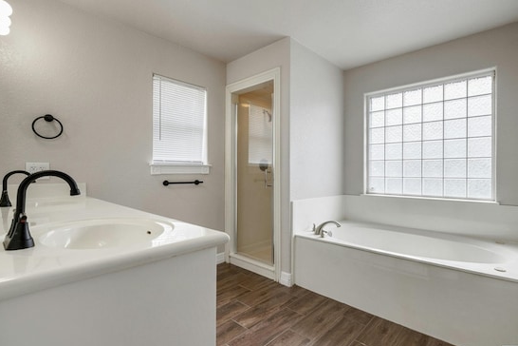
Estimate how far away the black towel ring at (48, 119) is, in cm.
185.7
